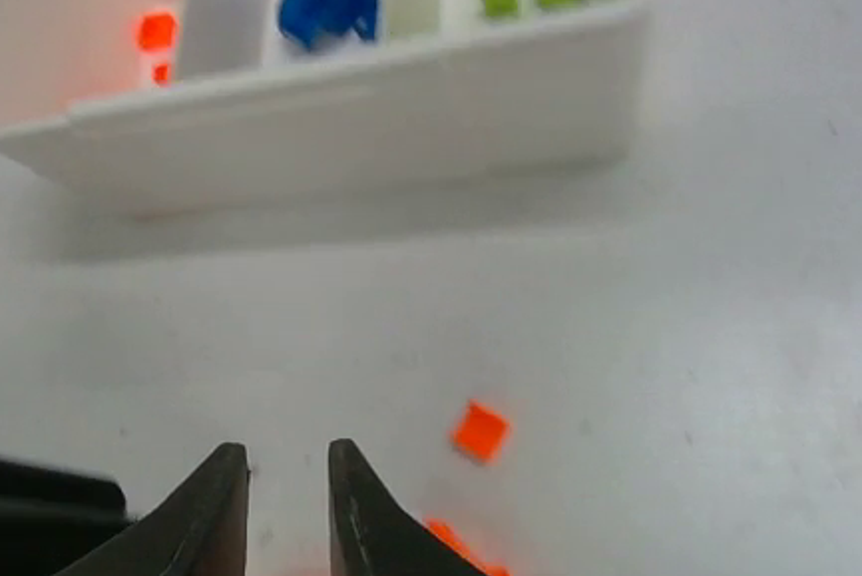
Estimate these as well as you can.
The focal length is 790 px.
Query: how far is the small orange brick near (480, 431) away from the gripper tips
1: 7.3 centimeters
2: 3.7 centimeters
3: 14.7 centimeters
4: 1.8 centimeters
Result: 3: 14.7 centimeters
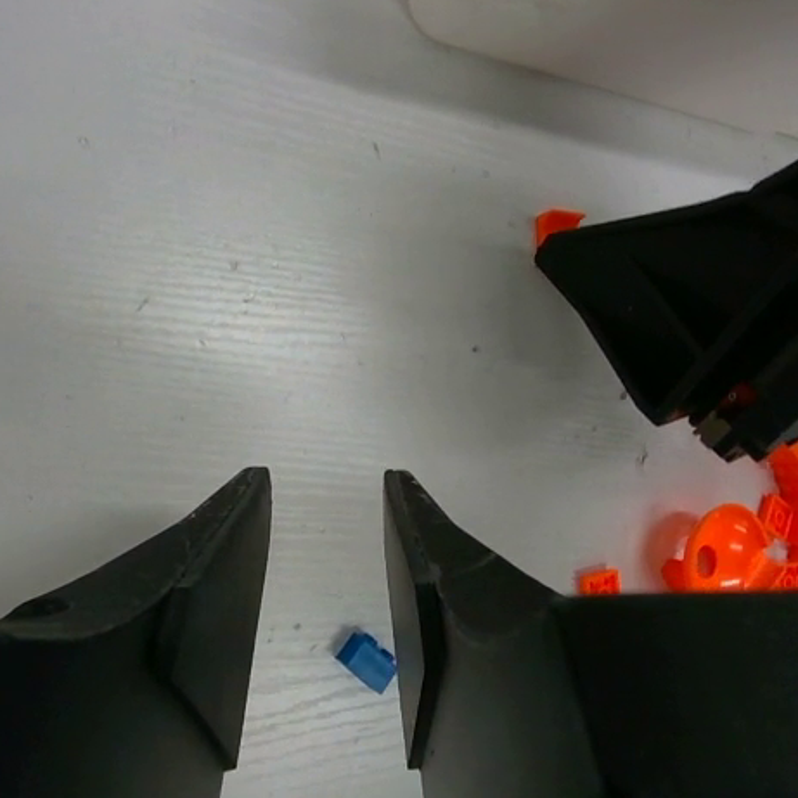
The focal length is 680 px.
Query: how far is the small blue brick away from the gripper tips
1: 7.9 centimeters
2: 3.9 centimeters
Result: 1: 7.9 centimeters
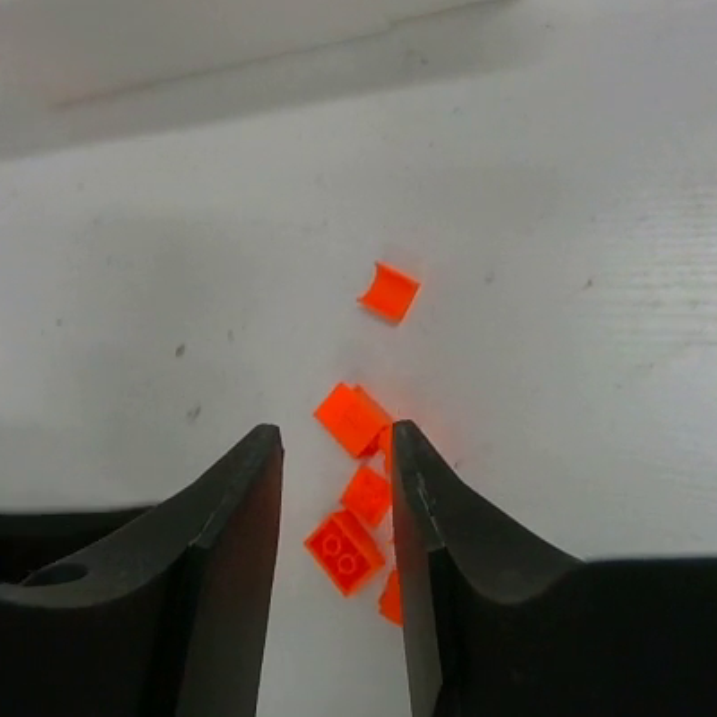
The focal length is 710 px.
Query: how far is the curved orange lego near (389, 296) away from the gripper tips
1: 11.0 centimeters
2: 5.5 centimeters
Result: 1: 11.0 centimeters
